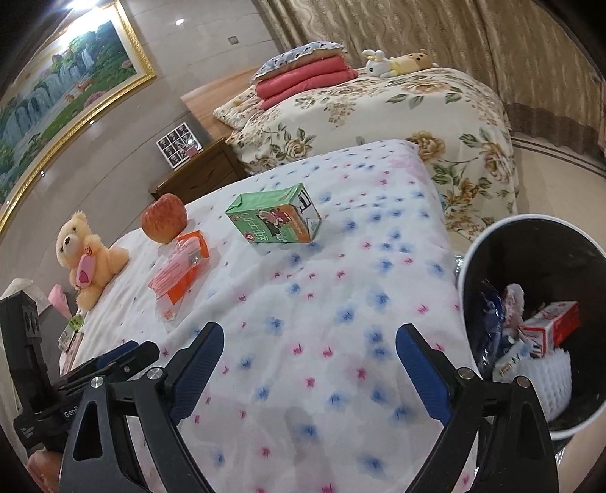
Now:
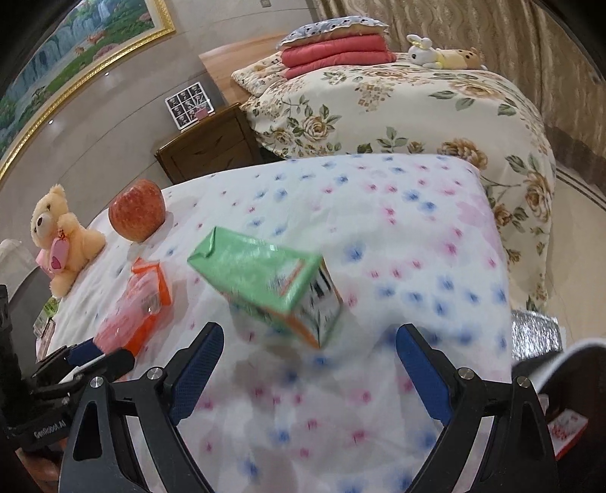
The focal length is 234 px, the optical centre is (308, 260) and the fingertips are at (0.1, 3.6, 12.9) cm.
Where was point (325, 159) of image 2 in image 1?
[303, 160]
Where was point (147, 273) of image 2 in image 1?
[190, 238]
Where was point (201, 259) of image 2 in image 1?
[235, 208]
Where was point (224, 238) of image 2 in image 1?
[247, 197]
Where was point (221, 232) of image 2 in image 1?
[245, 195]
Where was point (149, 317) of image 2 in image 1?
[192, 268]
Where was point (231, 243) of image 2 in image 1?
[252, 197]
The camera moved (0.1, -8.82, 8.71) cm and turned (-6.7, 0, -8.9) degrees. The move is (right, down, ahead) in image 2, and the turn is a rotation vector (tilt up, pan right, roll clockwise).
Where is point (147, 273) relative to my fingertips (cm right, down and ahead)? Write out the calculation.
Match in image 1: (190, 238)
Lens distortion: too large to triangulate
Depth by eye ≈ 16.2 cm
Right of the camera ≈ -13.4 cm
Down from the camera ≈ 1.1 cm
Offset = (right, down, depth) − fingertips = (-13.4, 1.1, 16.2) − (0.1, 3.6, 12.9) = (-13.5, -2.5, 3.3) cm
Would the fingertips close on that exact spot? no
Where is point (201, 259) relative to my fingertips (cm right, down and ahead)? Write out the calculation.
Match in image 1: (235, 208)
Lens distortion: small
Without the rotation = (235, 208) rotated by (6.7, 0, 8.9) degrees = (244, 167)
Parallax in y = 167 − 259 = -92 px
Pixels from centre = 167 − 260 = -93 px
Depth = (focal length × move down − pixels from centre × move ahead) ÷ parallax = (234 × (-8.82) − (-93) × 8.71) ÷ (-92) = (-2063.88 − (-810.03)) ÷ (-92) = -1253.85 ÷ (-92) = 13.6 cm
Right of the camera ≈ -6.7 cm
Down from the camera ≈ 0.0 cm
Offset = (right, down, depth) − fingertips = (-6.7, 0.0, 13.6) − (0.1, 3.6, 12.9) = (-6.8, -3.6, 0.7) cm
Would the fingertips close on that exact spot? no
